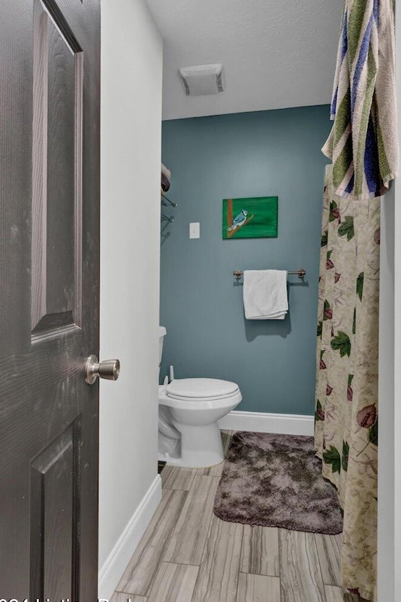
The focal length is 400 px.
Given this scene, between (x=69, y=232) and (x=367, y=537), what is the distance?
1.28 meters

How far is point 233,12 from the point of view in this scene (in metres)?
1.67

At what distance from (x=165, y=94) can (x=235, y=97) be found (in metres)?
0.44

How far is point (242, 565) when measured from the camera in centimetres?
149

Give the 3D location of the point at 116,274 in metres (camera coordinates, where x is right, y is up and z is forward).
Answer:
(-0.30, 0.09, 1.40)

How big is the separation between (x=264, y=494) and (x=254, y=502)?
8cm

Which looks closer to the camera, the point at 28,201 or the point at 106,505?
the point at 28,201

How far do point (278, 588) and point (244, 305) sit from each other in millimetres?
1606

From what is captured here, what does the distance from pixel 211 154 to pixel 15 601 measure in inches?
104

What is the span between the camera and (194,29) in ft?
5.88

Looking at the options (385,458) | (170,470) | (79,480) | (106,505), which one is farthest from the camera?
(170,470)

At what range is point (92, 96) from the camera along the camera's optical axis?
799 millimetres

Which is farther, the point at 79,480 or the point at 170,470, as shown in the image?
the point at 170,470

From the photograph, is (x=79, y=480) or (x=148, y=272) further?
(x=148, y=272)

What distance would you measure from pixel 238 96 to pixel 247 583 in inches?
97.3

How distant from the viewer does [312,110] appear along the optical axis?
2596 mm

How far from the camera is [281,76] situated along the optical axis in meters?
2.19

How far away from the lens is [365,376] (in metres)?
1.23

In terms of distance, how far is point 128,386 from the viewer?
1535 millimetres

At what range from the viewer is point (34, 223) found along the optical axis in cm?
59

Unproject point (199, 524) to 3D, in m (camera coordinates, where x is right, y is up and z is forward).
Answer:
(0.00, -0.94, 1.72)

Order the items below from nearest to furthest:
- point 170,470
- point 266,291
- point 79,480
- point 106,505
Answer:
point 79,480 → point 106,505 → point 170,470 → point 266,291

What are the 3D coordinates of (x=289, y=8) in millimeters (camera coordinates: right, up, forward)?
(387, 1271, 1641)
